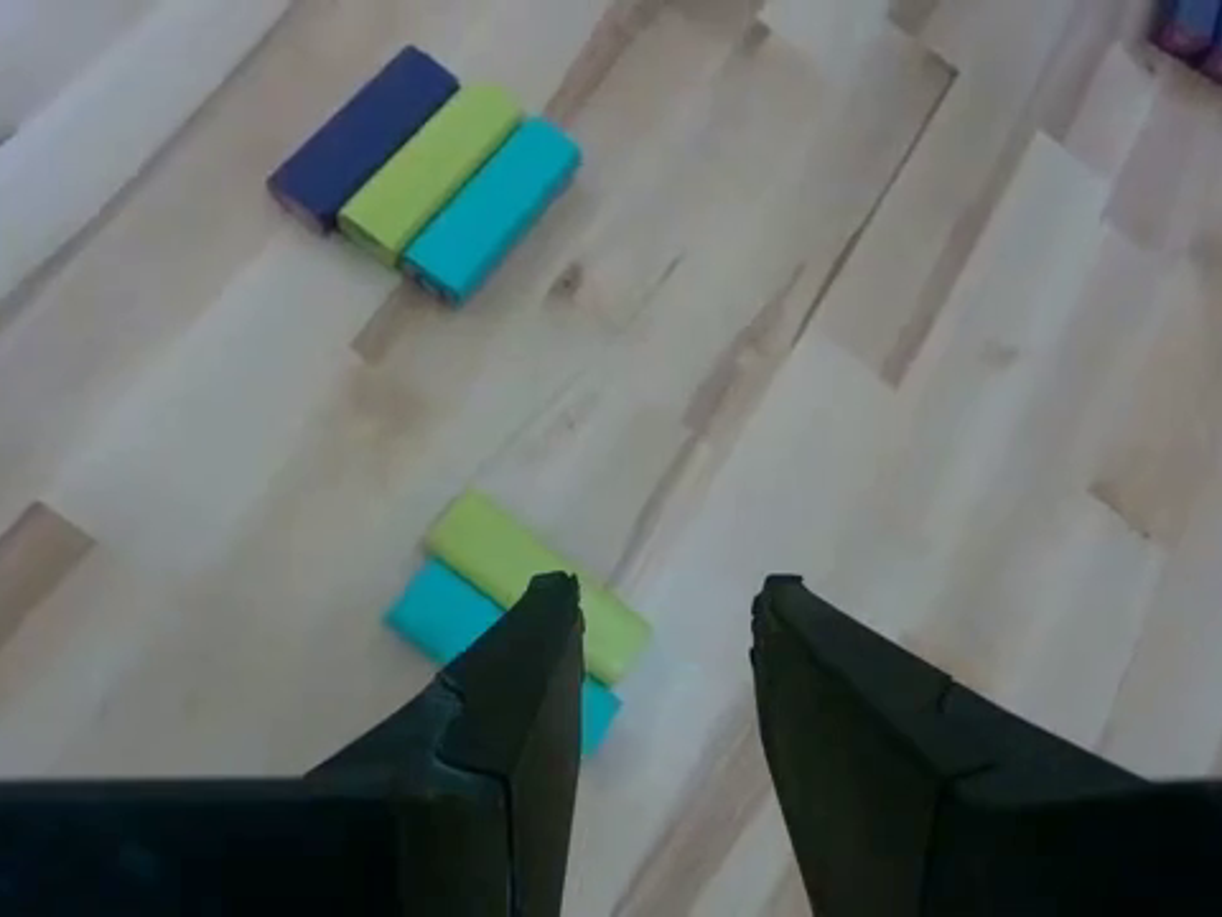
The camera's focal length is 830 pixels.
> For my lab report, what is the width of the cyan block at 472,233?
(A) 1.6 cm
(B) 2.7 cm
B
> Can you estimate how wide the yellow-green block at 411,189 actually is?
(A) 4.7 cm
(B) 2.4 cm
B
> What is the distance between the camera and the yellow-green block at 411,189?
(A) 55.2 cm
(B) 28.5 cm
B
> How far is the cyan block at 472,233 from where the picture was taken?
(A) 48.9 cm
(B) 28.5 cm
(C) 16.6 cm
B
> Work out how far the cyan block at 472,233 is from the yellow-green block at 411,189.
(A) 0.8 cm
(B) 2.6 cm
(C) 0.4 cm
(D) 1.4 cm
B
